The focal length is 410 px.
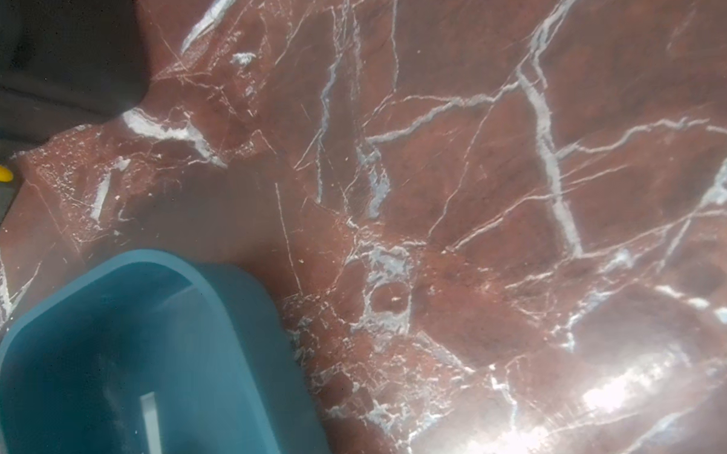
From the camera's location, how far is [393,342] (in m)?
0.21

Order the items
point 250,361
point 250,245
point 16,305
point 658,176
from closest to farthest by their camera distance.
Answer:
point 250,361 < point 658,176 < point 250,245 < point 16,305

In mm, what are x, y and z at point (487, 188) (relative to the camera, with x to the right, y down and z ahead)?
(57, -16, 200)

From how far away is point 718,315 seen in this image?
177 millimetres

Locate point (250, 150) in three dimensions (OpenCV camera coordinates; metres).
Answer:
(-0.067, -0.041, 0.233)

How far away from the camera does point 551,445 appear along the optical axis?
191mm

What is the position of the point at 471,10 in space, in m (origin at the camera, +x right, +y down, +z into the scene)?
(0.050, -0.095, 0.203)

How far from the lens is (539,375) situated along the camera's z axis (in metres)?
0.19

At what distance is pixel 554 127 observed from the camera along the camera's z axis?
0.635 ft

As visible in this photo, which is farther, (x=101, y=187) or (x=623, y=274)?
(x=101, y=187)

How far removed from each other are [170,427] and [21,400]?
0.08 meters

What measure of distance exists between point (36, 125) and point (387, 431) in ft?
0.88

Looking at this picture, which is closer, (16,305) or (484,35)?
(484,35)

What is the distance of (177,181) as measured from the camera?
0.809 feet

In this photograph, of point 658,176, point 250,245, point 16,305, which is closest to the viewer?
point 658,176

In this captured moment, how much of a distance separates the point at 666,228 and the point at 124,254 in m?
0.23

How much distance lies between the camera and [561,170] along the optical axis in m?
0.19

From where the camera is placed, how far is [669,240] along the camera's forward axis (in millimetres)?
182

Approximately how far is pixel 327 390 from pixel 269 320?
52 mm

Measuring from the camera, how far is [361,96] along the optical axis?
0.22 m

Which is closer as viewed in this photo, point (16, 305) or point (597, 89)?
point (597, 89)

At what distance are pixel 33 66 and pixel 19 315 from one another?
7.92 inches

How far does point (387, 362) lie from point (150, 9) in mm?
248
